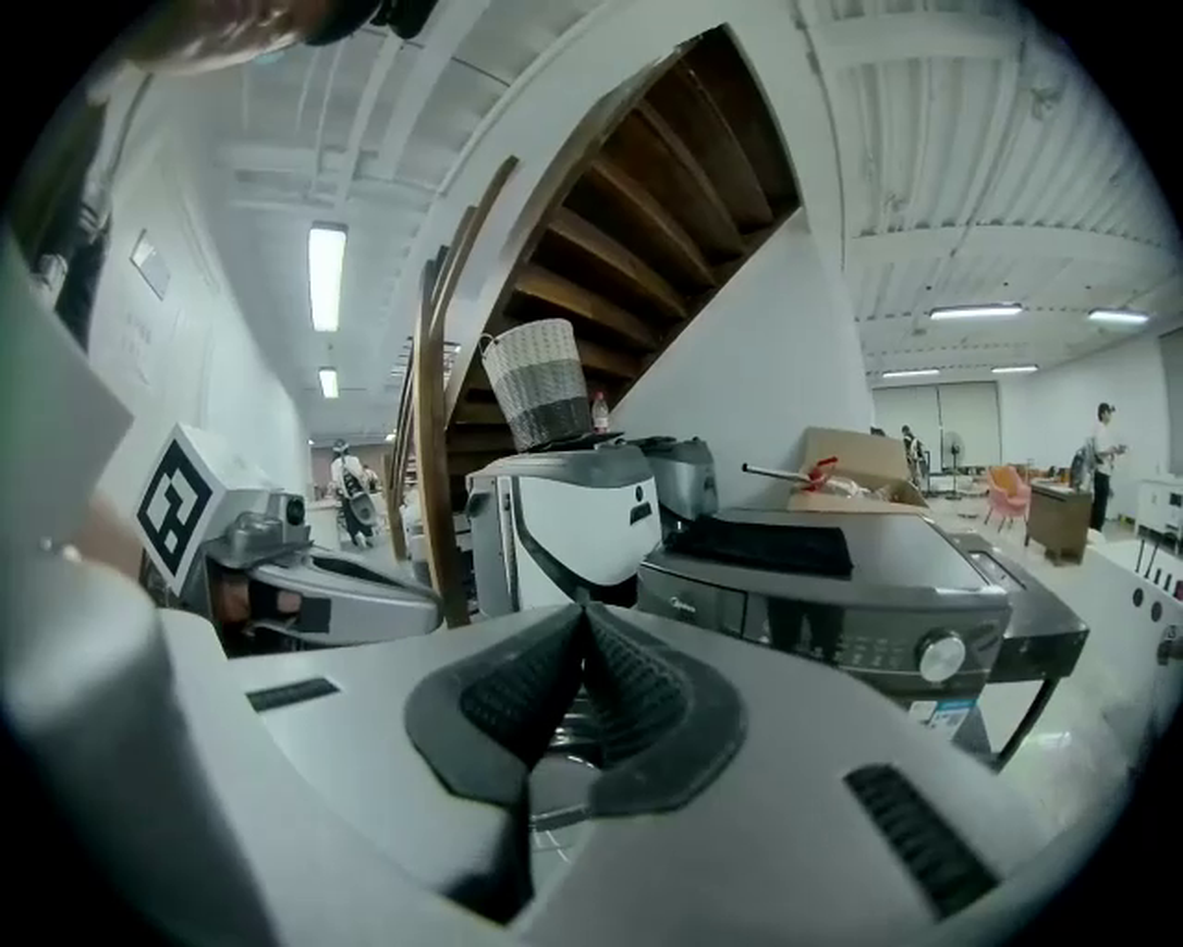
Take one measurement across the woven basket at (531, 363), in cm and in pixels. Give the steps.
True size ≈ 33.6 cm
Edges: (495, 395), (581, 372)
Size in the image = √((581 - 495)² + (395 - 372)²) = 89 px
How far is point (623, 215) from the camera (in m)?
0.97
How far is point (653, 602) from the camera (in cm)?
48.1
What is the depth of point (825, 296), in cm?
123.2
